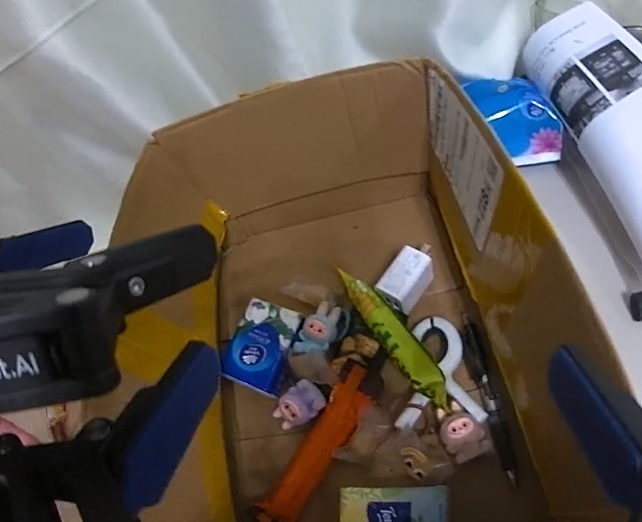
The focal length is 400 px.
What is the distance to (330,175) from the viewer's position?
364mm

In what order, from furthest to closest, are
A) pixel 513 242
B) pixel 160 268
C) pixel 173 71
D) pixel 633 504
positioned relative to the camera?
1. pixel 173 71
2. pixel 513 242
3. pixel 160 268
4. pixel 633 504

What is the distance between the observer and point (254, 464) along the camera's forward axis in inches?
11.33

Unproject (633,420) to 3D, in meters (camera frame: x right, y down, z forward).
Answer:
(0.067, 0.038, 0.062)

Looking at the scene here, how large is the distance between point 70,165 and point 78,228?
11.60 inches

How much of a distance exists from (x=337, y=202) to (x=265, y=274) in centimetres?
10.2

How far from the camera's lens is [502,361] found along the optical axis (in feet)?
0.788

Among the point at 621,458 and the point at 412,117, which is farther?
the point at 412,117

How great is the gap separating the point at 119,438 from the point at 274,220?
1.120 feet

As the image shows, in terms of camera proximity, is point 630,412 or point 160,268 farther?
point 160,268

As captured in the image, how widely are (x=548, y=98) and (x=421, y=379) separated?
32.4 centimetres

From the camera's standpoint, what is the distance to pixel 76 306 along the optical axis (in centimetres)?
7.0

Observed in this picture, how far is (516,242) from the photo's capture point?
196mm

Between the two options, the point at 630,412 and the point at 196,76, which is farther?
the point at 196,76

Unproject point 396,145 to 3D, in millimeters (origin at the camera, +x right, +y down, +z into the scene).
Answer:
(67, -103, 339)

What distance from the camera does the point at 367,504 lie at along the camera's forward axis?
0.226 metres

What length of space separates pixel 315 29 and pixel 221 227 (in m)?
0.214

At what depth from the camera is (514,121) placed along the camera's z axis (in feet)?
1.155

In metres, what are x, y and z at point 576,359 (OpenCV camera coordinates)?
(0.067, 0.028, 0.088)

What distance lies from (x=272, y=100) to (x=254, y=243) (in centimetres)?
16.5

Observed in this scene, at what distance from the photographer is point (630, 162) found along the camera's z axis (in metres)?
0.262

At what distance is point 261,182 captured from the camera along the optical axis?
1.185ft

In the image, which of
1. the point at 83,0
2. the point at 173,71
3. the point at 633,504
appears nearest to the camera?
the point at 633,504
